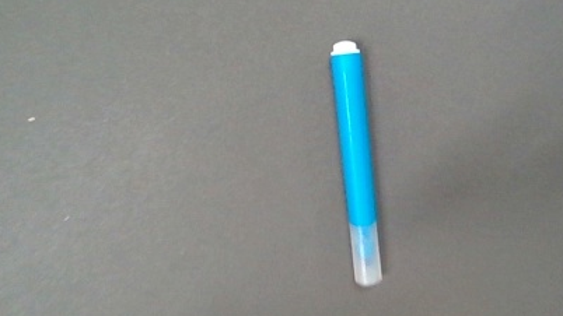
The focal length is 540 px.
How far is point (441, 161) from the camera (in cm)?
30.1
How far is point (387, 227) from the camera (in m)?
0.31
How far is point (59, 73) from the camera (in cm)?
28.9
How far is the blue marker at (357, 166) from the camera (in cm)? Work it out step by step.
Physical span: about 13.5 cm
Endpoints: (344, 41), (371, 284)
Span in the image = sqrt((371 - 344)^2 + (284 - 41)^2) = 244 px
Depth = focal length * physical span / span in the image = 540 * 13.5 / 244 = 29.9 cm
